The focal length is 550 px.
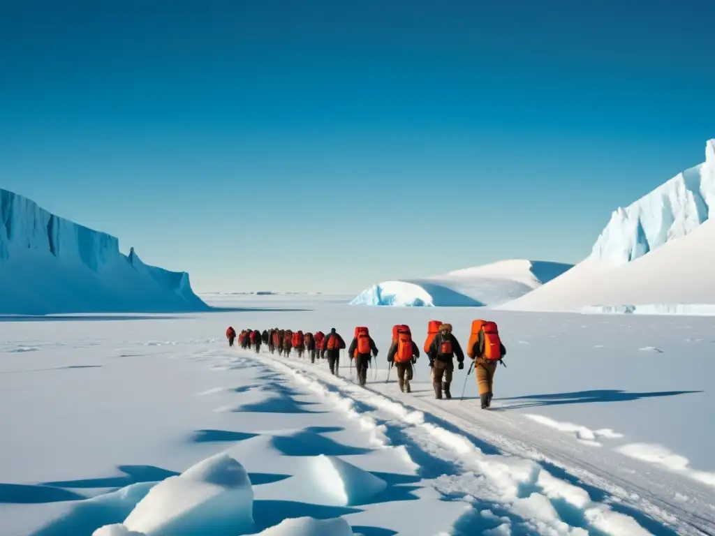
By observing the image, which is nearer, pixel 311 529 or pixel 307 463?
pixel 311 529

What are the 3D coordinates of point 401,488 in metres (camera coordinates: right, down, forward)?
(0.35, 1.78, 4.46)

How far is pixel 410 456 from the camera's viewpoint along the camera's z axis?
5484 mm

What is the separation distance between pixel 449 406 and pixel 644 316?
209ft

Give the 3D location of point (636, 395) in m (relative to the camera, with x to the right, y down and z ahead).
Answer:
(5.09, 2.32, 10.07)

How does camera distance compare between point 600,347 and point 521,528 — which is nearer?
point 521,528

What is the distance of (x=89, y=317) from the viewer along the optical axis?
67250 millimetres

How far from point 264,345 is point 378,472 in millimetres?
27006

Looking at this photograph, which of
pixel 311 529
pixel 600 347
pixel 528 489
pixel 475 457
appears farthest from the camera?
pixel 600 347

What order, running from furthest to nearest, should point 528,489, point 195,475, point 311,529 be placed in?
1. point 528,489
2. point 195,475
3. point 311,529

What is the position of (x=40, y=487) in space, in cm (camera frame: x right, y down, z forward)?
(-242, 168, 422)

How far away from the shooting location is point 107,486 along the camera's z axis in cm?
432

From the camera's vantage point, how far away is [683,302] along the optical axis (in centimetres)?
7269

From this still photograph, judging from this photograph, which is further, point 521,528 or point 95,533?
point 521,528

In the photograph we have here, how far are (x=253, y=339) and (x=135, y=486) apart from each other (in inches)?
828

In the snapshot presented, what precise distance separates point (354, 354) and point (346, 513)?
8.50 meters

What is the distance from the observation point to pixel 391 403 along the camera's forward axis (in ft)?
29.2

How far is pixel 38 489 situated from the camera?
13.7ft

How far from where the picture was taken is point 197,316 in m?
78.0

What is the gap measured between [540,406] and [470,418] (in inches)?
71.3

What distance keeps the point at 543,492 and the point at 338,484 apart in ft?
5.45

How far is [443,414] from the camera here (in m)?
8.15

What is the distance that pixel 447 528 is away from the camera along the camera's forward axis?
3590mm
